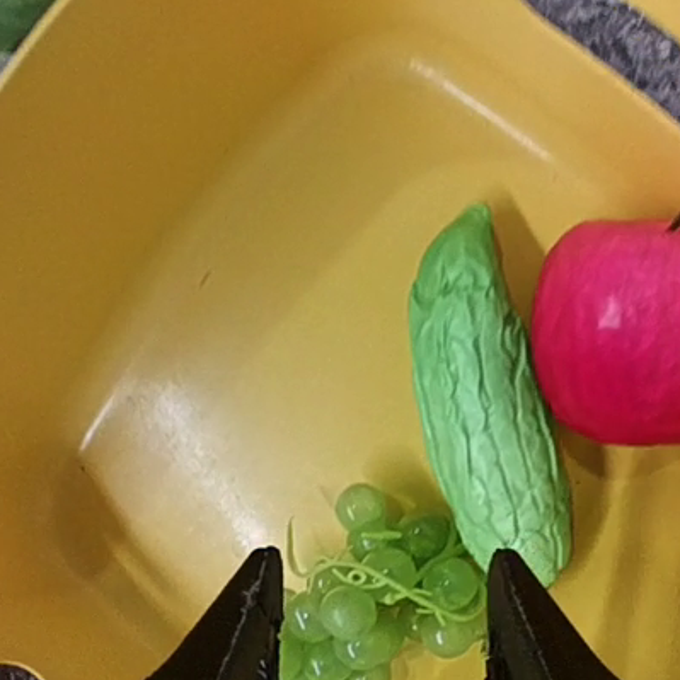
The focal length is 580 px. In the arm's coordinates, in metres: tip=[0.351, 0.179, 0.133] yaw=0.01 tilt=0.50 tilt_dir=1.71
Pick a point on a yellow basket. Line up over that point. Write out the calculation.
Yellow basket: at (135, 357)
Spot straight below the gripper: (408, 436)
Error right in the image ≈ -0.111 m
Error up in the image ≈ 0.027 m
Image right, in the arm's axes = (cos(yaw), sin(yaw)) = (cos(0.01), sin(0.01)) = (1.000, 0.010)
Image up, in the arm's axes = (-sin(yaw), cos(yaw)) = (-0.010, 1.000)
Move = error right * image right + error up * image up = -0.111 * (1.000, 0.010) + 0.027 * (-0.010, 1.000) = (-0.111, 0.026) m
New position = tip + move = (0.351, 0.179) + (-0.111, 0.026) = (0.240, 0.205) m
Length of the move = sqrt((-0.111)^2 + 0.026^2) = 0.114 m
Lined up to begin with (within 0.02 m)? 0.114 >= 0.02, so no
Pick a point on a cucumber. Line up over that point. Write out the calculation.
Cucumber: at (491, 449)
Spot straight below the gripper: (408, 436)
Error right in the image ≈ 0.026 m
Error up in the image ≈ 0.005 m (as if seen from straight overhead; perspective puts the point's pixel below the landing spot)
Image right, in the arm's axes = (cos(yaw), sin(yaw)) = (cos(0.01), sin(0.01)) = (1.000, 0.010)
Image up, in the arm's axes = (-sin(yaw), cos(yaw)) = (-0.010, 1.000)
Move = error right * image right + error up * image up = 0.026 * (1.000, 0.010) + 0.005 * (-0.010, 1.000) = (0.026, 0.005) m
New position = tip + move = (0.351, 0.179) + (0.026, 0.005) = (0.377, 0.184) m
Length of the move = sqrt(0.026^2 + 0.005^2) = 0.026 m
Lined up to begin with (within 0.02 m)? 0.026 >= 0.02, so no
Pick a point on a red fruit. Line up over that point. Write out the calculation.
Red fruit: at (650, 312)
Spot straight below the gripper: (408, 436)
Error right in the image ≈ 0.064 m
Error up in the image ≈ 0.044 m
Image right, in the arm's axes = (cos(yaw), sin(yaw)) = (cos(0.01), sin(0.01)) = (1.000, 0.010)
Image up, in the arm's axes = (-sin(yaw), cos(yaw)) = (-0.010, 1.000)
Move = error right * image right + error up * image up = 0.064 * (1.000, 0.010) + 0.044 * (-0.010, 1.000) = (0.064, 0.045) m
New position = tip + move = (0.351, 0.179) + (0.064, 0.045) = (0.415, 0.224) m
Length of the move = sqrt(0.064^2 + 0.045^2) = 0.078 m
Lined up to begin with (within 0.02 m)? 0.078 >= 0.02, so no
